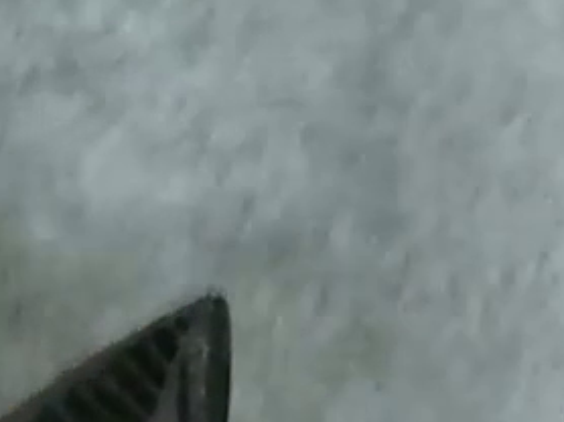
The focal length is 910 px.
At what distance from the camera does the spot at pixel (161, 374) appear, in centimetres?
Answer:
approx. 11.1 centimetres
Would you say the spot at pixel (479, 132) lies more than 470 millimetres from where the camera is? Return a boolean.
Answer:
false
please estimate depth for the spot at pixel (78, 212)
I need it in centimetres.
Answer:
approx. 15.9 centimetres
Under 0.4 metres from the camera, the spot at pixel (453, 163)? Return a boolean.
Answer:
true
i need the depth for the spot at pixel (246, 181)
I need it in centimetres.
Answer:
approx. 17.3 centimetres
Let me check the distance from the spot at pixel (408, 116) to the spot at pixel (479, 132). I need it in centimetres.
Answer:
approx. 1.9 centimetres
